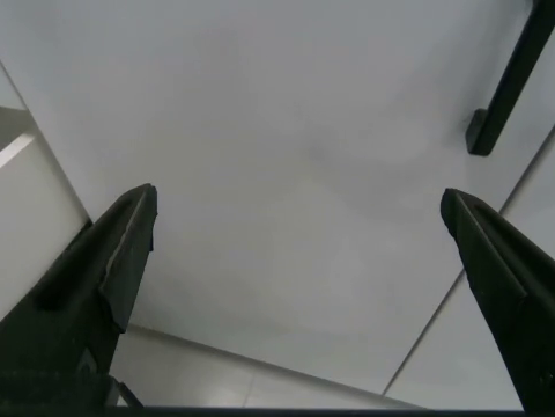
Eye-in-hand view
1. Point to a white cabinet door.
(288, 162)
2. What's the spatial distance between the spot at pixel (96, 20) and the spot at pixel (28, 35) (m)? Reply in plain English.
Approximately 0.068 m.
